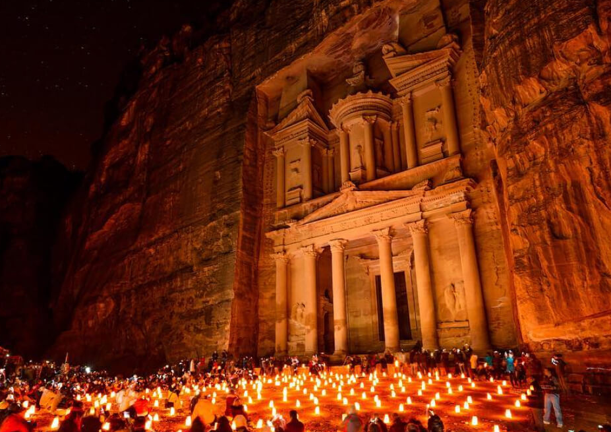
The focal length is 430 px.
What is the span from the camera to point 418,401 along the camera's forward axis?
12.5 metres

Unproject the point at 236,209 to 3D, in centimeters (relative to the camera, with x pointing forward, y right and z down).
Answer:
(2991, -485, -47)

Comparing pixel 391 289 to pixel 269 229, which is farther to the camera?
pixel 269 229

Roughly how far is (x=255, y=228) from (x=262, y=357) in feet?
29.1

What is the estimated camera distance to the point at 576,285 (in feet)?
42.5

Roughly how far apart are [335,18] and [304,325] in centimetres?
2108

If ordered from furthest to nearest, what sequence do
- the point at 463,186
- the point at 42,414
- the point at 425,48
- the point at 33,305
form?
the point at 33,305
the point at 425,48
the point at 463,186
the point at 42,414

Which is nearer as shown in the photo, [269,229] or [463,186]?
[463,186]

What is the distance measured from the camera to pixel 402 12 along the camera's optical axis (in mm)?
29780

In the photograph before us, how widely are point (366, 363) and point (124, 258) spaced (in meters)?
24.3

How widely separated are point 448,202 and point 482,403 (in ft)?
45.0

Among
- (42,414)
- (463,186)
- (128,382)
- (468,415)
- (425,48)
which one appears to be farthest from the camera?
(425,48)

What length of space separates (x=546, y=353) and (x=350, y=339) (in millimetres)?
16473

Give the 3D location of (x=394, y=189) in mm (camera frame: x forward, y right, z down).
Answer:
(26339, 5354, -1602)

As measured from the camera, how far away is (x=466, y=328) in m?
21.9

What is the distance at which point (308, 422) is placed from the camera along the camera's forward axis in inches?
400

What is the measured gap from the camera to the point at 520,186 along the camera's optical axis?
1515 centimetres

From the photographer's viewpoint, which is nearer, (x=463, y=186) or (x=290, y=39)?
(x=463, y=186)

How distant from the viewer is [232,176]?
103ft

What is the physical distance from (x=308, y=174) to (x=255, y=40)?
1305 cm

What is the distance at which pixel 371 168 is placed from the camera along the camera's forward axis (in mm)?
28193

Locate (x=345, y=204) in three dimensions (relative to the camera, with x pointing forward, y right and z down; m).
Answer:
(27.61, 2.49, -0.72)

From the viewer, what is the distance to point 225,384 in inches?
692
